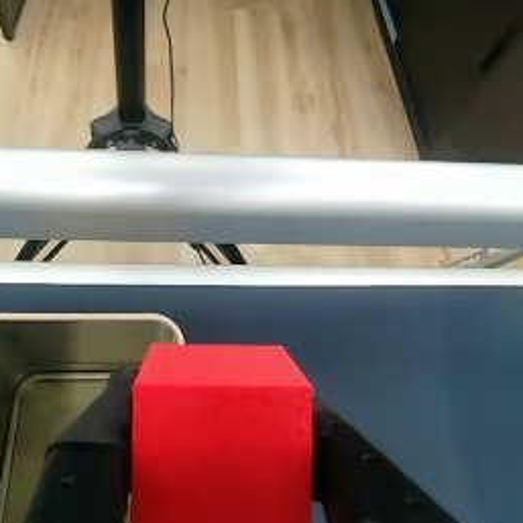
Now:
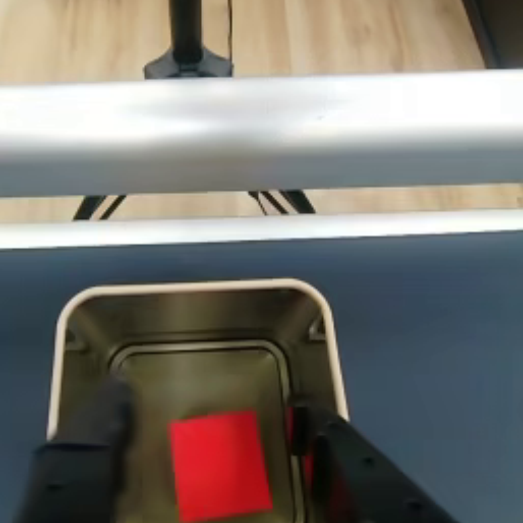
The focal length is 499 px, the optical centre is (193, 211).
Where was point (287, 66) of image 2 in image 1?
[236, 125]
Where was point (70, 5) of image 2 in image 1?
[32, 54]
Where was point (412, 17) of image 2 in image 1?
[352, 91]
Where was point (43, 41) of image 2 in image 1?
[3, 86]
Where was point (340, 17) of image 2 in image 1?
[288, 86]
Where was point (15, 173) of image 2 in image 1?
out of view
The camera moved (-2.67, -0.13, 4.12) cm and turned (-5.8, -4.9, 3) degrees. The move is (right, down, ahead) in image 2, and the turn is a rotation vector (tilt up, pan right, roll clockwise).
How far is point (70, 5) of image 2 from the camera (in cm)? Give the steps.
Match in image 1: (32, 54)
Lens distortion: small
Corrected for the turn = (32, 54) rotated by (5.8, 4.9, -3) degrees = (64, 9)
Shift in x = 64 - 70 = -6 px, too small to triangulate
Depth ≈ 152.6 cm
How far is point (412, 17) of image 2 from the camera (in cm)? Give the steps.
Match in image 1: (352, 91)
Lens distortion: small
Corrected for the turn = (352, 91) rotated by (5.8, 4.9, -3) degrees = (398, 21)
Shift in x = 398 - 412 = -14 px
Pixels from centre = 398 - 193 = 205 px
Depth = (focal length * move right - pixels from centre * move ahead) / shift = (499 * (-2.67) - 205 * 4.12) / (-14) = (-1332.33 - 844.6) / (-14) = -2176.93 / (-14) = 155.5 cm
